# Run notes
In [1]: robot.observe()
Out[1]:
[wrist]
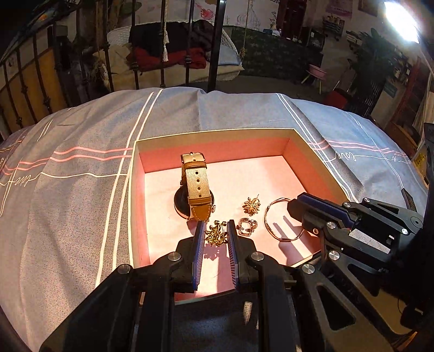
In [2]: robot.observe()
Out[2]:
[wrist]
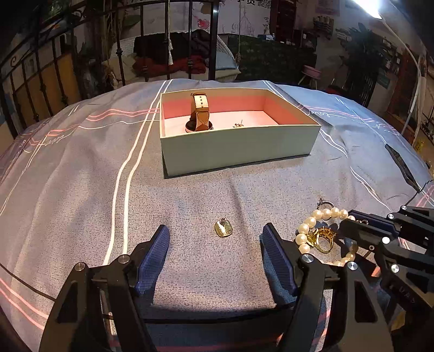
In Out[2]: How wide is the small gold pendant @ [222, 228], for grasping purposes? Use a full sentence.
For the small gold pendant @ [222, 228], the width is 1.4cm.
